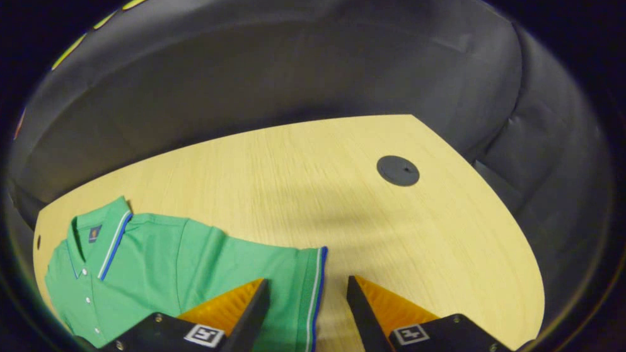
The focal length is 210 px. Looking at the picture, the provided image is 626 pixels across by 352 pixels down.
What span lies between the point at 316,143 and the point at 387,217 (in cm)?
14.1

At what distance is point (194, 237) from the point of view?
0.517 feet

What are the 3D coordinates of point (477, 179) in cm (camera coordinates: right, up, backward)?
(24.5, 0.3, -22.7)

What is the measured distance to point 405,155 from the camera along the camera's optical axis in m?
0.254

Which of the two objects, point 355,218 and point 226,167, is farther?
point 226,167

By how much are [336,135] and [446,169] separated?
0.167m

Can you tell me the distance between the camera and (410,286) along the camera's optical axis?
131 millimetres

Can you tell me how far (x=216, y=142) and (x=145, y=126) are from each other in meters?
0.124

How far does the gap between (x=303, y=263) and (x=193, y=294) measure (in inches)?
3.96

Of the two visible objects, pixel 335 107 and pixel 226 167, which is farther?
pixel 335 107

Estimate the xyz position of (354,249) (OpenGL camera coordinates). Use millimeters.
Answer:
(36, -70, -159)

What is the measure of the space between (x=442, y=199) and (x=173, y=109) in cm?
37.2

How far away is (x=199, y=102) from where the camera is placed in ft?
0.755

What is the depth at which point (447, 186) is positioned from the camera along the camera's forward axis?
216mm

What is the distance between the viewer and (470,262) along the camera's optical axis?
141 millimetres

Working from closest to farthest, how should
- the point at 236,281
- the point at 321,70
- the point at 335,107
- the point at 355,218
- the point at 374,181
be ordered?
the point at 236,281 → the point at 355,218 → the point at 374,181 → the point at 321,70 → the point at 335,107

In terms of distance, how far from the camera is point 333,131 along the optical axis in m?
0.287

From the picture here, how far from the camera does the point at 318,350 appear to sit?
3.68 inches

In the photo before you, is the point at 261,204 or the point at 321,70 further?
the point at 321,70

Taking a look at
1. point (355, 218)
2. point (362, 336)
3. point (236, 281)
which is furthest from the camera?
point (355, 218)

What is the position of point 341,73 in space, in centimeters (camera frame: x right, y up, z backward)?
(4.4, 17.5, -26.3)

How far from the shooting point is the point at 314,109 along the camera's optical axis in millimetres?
305

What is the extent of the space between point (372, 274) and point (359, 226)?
5.2 cm
